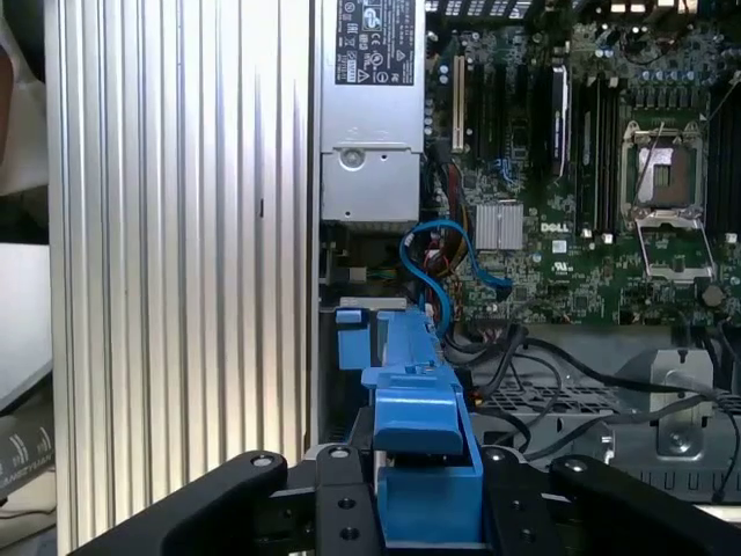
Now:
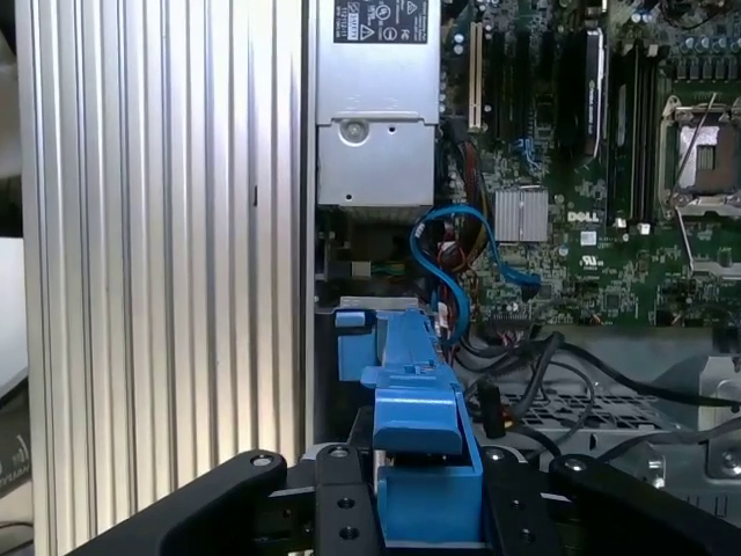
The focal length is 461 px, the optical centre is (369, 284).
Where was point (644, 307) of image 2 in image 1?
[609, 308]
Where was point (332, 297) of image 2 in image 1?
[333, 297]
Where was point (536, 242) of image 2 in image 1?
[513, 250]
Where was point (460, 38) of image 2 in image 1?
[445, 69]
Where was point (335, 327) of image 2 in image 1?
[335, 323]
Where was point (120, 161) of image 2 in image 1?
[139, 176]
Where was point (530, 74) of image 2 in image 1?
[507, 101]
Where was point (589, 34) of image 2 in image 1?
[555, 70]
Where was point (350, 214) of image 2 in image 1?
[348, 227]
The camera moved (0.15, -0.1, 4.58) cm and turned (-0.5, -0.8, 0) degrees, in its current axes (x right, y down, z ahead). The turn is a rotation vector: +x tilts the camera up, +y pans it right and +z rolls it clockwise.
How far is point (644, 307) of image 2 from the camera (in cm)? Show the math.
Match in image 1: (609, 308)
Lens distortion: small
Corrected for the turn = (609, 308) rotated by (0.5, 0.8, 0) degrees = (617, 304)
Parallax in x = 617 - 644 = -27 px
Pixels from centre = 617 - 369 = 248 px
Depth = (focal length * move right - pixels from centre * move ahead) / parallax = (461 * 0.15 - 248 * 4.58) / (-27) = (69.15 - 1135.84) / (-27) = -1066.69 / (-27) = 39.5 cm
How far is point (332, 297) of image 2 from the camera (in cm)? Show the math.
Match in image 1: (333, 297)
Lens distortion: small
Corrected for the turn = (333, 297) rotated by (0.5, 0.8, 0) degrees = (339, 293)
Parallax in x = 339 - 332 = 7 px, too small to triangulate
Estimated depth ≈ 28.7 cm
